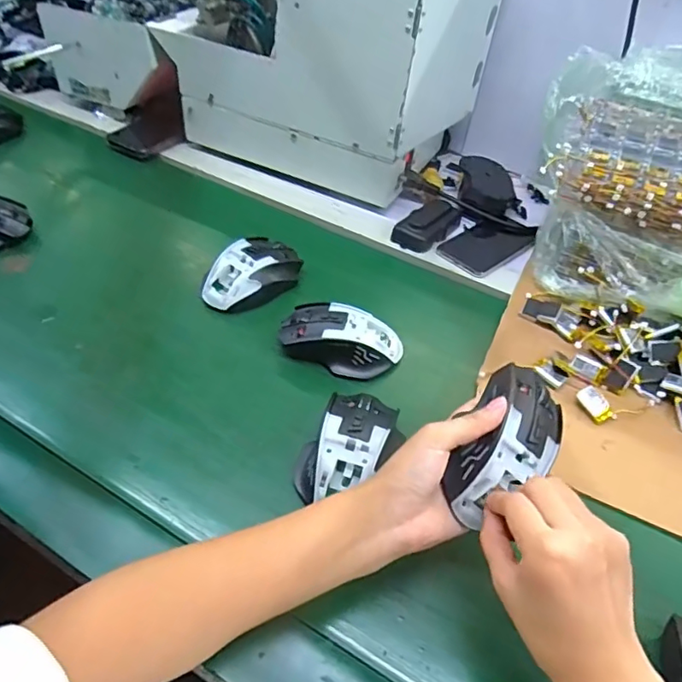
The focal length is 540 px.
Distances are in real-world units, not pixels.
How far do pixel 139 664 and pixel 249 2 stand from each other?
2.356ft

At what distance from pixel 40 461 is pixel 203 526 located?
0.429 feet

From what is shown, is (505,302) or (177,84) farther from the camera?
(177,84)

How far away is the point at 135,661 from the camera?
28.9 centimetres

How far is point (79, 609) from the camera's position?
29.7 centimetres

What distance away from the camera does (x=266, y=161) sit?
73.9cm

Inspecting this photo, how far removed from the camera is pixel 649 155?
0.520m

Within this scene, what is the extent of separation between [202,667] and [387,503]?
0.483 ft

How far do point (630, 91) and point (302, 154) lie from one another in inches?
15.64

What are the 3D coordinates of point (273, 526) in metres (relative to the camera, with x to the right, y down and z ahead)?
(-0.041, 0.113, 0.327)

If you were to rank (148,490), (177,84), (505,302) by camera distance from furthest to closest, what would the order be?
(177,84) → (505,302) → (148,490)

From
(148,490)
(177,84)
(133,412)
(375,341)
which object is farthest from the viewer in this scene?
(177,84)

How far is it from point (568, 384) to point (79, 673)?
438 millimetres

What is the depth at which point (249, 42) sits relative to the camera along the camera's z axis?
2.299 ft

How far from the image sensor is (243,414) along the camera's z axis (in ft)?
1.533

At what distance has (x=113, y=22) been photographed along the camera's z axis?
2.391 feet

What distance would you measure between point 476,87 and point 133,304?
1.838 ft

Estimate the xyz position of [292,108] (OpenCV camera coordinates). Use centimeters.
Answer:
(-6.1, -29.1, 67.2)

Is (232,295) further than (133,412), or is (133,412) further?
(232,295)

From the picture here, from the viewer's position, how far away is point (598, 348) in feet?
1.723

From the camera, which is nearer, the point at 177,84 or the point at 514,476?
the point at 514,476

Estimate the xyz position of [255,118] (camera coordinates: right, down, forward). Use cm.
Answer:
(-11.3, -29.3, 70.5)

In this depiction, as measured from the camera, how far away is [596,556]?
27.6 centimetres
